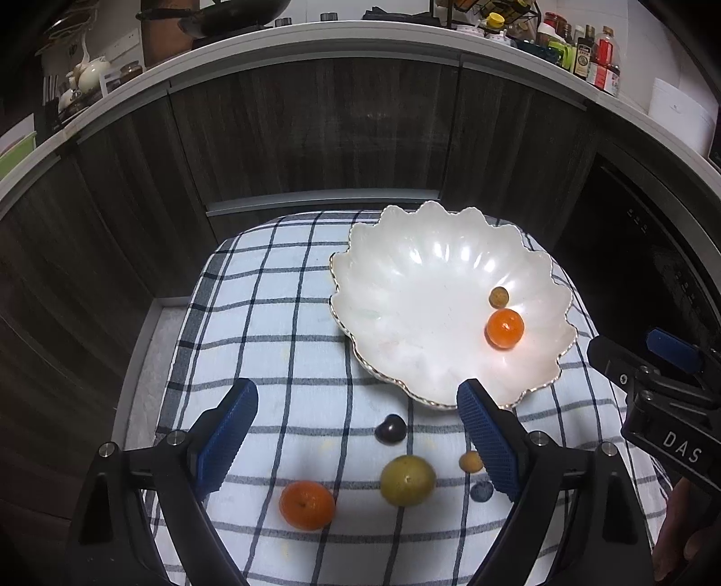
[request] Need to know the nearer one: the surface at <190, 411> or the surface at <243, 190>.
[reply] It looks like the surface at <190, 411> is nearer.
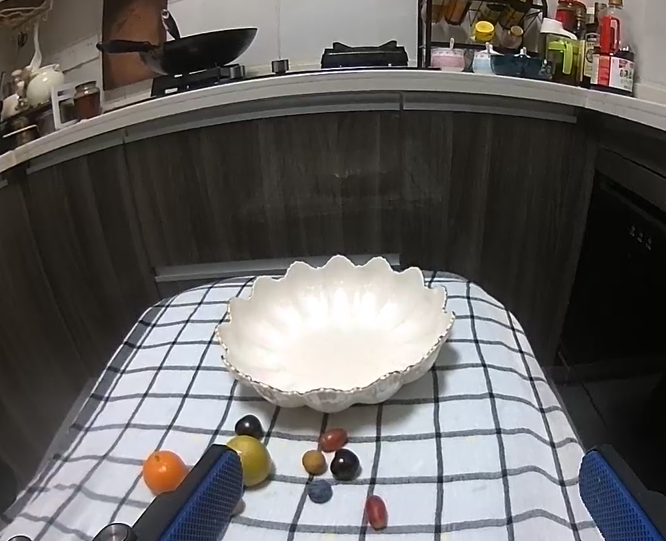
[request] Need to know the nearer one: the surface at <261, 366> or the surface at <383, 412>.
[reply] It looks like the surface at <383, 412> is nearer.
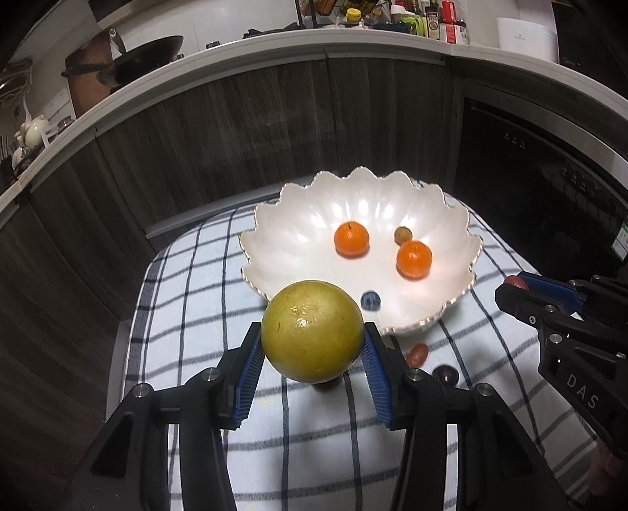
[request] Need to know the nearer one: the surface at <163, 338> or the surface at <177, 148>.
[reply] It looks like the surface at <163, 338> is nearer.
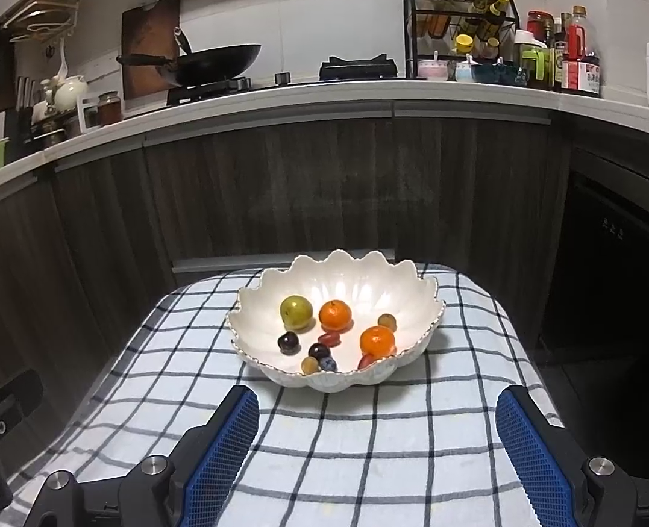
[request] Need to know the nearer one: the surface at <559, 186> or the surface at <361, 486>.
[reply] It looks like the surface at <361, 486> is nearer.
